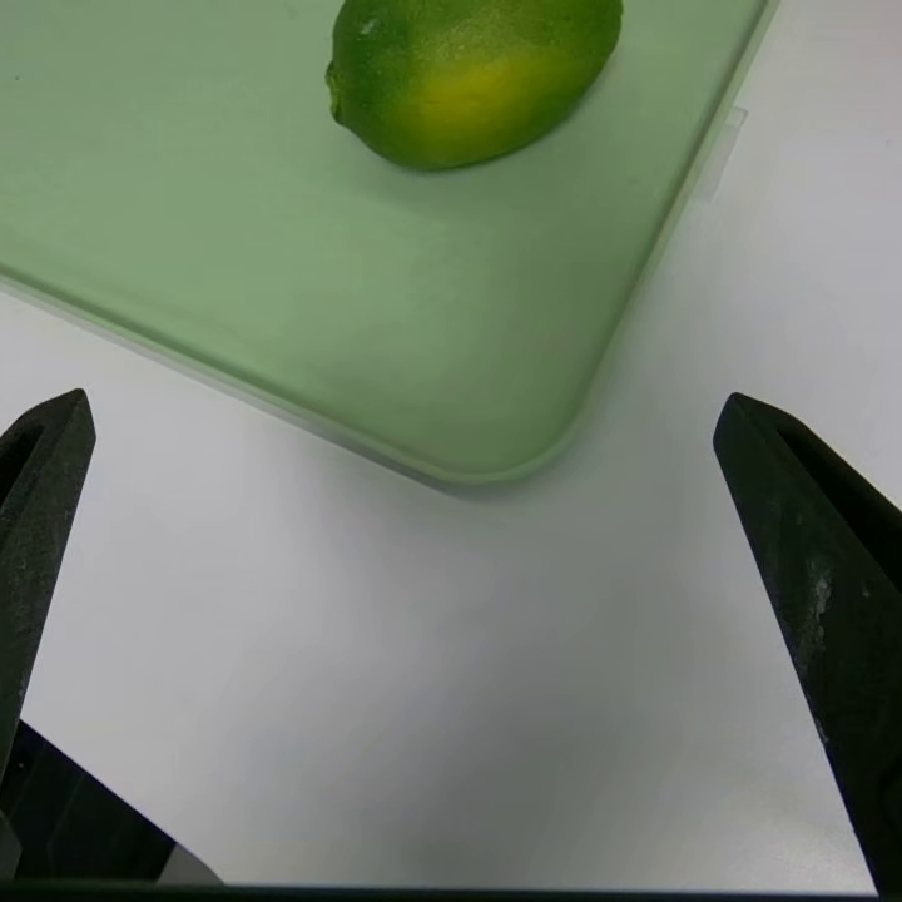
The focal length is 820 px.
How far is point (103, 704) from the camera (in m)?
0.286
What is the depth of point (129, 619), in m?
0.288
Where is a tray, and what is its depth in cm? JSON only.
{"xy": [93, 142], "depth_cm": 33.5}
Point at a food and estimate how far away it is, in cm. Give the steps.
Location: (460, 77)
Edge pixels: (328, 85), (589, 85)
Span in the image = 589 - 328 = 261 px
Physical span ≈ 7.5 cm
Distance = focal length * physical span / span in the image = 820 * 7.5 / 261 = 23.6 cm
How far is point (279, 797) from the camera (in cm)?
25.6
